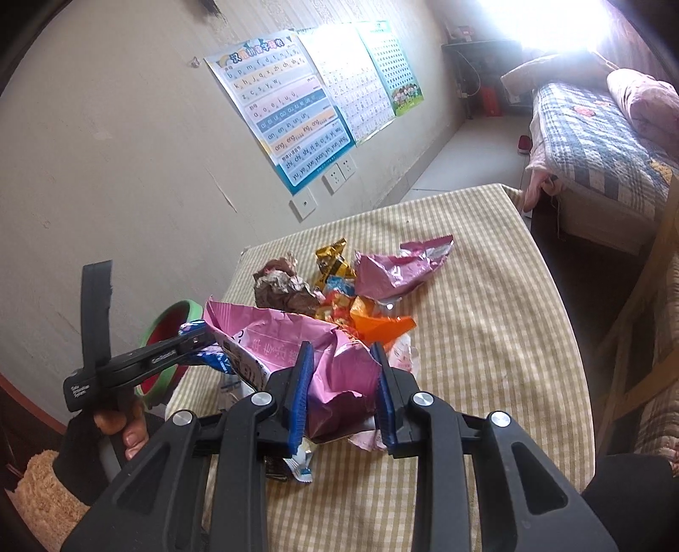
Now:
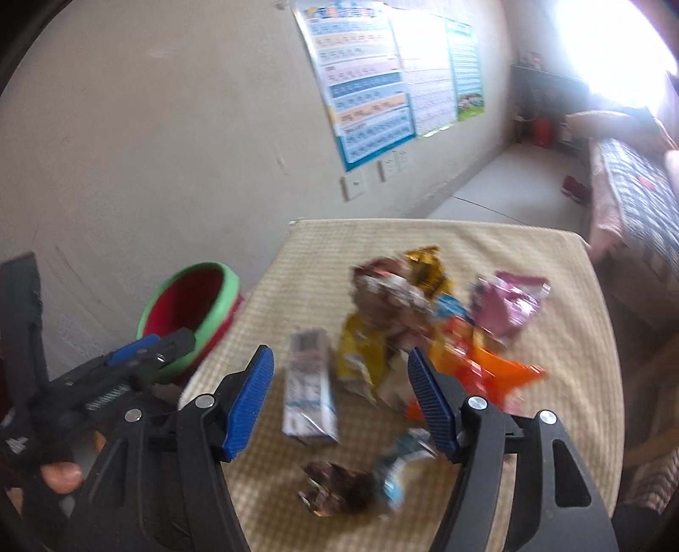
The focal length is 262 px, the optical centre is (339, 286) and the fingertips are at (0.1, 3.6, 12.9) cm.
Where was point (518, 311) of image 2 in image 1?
[405, 273]
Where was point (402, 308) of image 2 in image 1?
[287, 295]
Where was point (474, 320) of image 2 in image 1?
[356, 291]
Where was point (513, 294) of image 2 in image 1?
[404, 259]
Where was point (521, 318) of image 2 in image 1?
[408, 278]
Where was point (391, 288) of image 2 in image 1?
[271, 281]
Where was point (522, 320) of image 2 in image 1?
[408, 279]
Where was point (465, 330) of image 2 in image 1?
[342, 300]
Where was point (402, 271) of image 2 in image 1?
[290, 267]
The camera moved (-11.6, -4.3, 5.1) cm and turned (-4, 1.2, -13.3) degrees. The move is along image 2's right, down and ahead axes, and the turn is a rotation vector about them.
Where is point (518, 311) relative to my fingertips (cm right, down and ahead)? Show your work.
Match in image 1: (405, 273)
Lens distortion: too large to triangulate
Depth by eye: about 22.0 cm
Right of the camera: about 18.2 cm
Down from the camera: about 2.6 cm
From the fingertips = (right, down, depth) - fingertips = (18.2, 2.6, 22.0) - (0.1, 3.6, 12.9) = (18.1, -1.0, 9.1) cm
Between the fingers? no
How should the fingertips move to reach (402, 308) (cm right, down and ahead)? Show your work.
Match in image 1: (287, 295)
Lens distortion: small
Without the rotation = (287, 295) rotated by (4, -1.2, 13.3) degrees = (283, 264)
Parallax in x = 283 - 402 = -119 px
Pixels from centre = 283 - 339 = -56 px
Depth = (focal length * move right - pixels from centre * move ahead) / parallax = (262 * (-11.6) - (-56) * 5.1) / (-119) = (-3039.2 - (-285.6)) / (-119) = -2753.6 / (-119) = 23.1 cm
Right of the camera: about 5.7 cm
Down from the camera: about 1.9 cm
From the fingertips = (right, down, depth) - fingertips = (5.7, 1.9, 23.1) - (0.1, 3.6, 12.9) = (5.6, -1.7, 10.2) cm
Between the fingers? no
